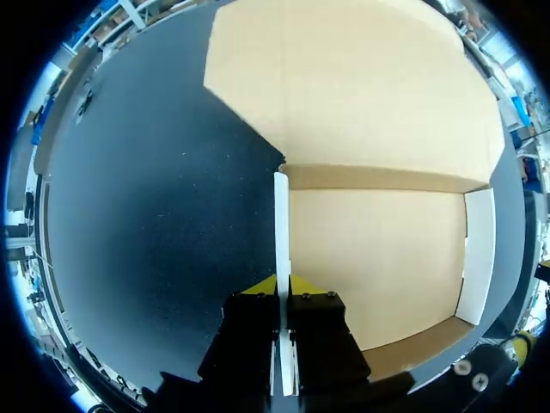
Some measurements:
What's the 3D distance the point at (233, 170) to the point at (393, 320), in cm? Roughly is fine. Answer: About 17 cm.
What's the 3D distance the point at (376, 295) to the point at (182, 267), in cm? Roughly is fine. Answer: About 15 cm.
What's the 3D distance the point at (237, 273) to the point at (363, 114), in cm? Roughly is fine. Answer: About 15 cm.
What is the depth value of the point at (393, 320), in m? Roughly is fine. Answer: About 0.10 m.
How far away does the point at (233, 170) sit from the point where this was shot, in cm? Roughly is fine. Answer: About 12 cm.
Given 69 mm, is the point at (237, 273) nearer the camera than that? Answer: No.
